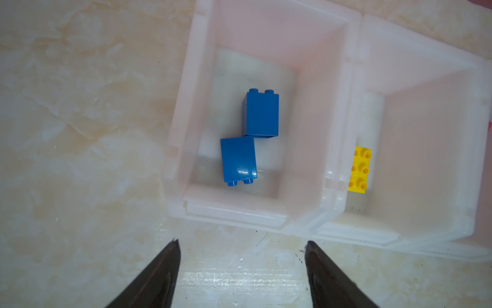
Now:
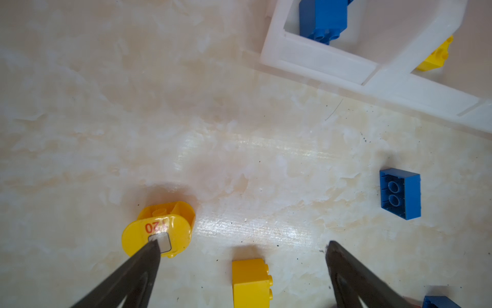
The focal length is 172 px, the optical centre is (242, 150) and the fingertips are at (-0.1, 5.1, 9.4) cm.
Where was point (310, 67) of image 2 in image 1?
[222, 219]
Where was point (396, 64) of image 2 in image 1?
[301, 223]
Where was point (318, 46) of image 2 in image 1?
[223, 208]
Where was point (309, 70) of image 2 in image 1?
[220, 220]
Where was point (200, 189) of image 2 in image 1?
out of view
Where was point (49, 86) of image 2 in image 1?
out of view
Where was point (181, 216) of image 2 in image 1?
out of view
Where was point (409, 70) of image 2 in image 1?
[316, 225]
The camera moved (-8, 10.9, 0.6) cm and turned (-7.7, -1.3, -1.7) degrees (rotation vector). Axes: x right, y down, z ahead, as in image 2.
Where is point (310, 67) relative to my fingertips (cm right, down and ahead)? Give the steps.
Same point in image 1: (222, 219)
Lens distortion: small, but non-square pixels can throw off triangulation
Depth ≈ 15.9 cm
Right of the camera ≈ 6.3 cm
Down from the camera ≈ -7.2 cm
From the fingertips = (right, down, depth) - fingertips = (6.3, -7.2, 15.9) - (-0.1, 5.1, 9.4) = (6.4, -12.3, 6.5) cm
If I closed now, would that point be between the fingertips? no
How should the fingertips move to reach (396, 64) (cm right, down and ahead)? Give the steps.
Same point in image 1: (301, 223)
Lens distortion: small, but non-square pixels can throw off triangulation
Depth ≈ 14.7 cm
Right of the camera ≈ 13.2 cm
Down from the camera ≈ -6.9 cm
From the fingertips = (right, down, depth) - fingertips = (13.2, -6.9, 14.7) - (-0.1, 5.1, 9.4) = (13.3, -12.0, 5.3) cm
If I closed now, would that point be between the fingertips? no
